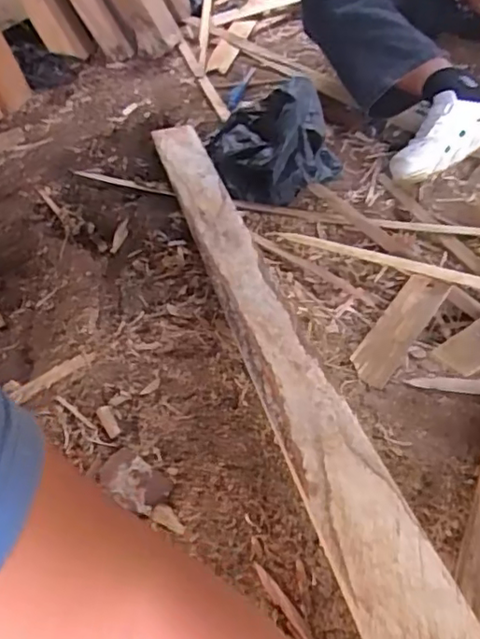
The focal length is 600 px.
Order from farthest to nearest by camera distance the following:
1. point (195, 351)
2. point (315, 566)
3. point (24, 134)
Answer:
1. point (24, 134)
2. point (195, 351)
3. point (315, 566)

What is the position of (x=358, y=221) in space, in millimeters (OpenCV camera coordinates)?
(196, -163, 987)

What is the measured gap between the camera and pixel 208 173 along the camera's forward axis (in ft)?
3.592

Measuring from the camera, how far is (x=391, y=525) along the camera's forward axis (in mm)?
540

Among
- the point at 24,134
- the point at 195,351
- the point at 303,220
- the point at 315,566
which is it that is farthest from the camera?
the point at 24,134

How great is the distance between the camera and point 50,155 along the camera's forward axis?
51.14 inches

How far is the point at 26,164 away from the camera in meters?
1.313

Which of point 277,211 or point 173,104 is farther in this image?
point 173,104

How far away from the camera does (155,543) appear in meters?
0.276

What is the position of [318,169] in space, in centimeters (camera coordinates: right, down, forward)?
(13.7, -26.0, 103.0)

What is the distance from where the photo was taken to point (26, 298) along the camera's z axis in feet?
3.121

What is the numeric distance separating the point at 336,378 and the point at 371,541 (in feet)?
0.875

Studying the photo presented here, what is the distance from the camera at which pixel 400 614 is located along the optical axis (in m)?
0.481

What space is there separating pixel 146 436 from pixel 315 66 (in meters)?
1.043

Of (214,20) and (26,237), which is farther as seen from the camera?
(214,20)

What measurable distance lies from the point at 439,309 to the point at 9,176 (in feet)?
2.942

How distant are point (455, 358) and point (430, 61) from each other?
637mm

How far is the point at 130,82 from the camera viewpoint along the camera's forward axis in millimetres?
1507

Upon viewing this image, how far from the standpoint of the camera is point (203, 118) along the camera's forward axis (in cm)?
128.7

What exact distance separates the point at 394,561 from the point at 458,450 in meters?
0.211

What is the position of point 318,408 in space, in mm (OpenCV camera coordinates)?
(87, 98, 658)

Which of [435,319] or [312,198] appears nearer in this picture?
[435,319]

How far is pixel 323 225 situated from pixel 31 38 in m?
1.199
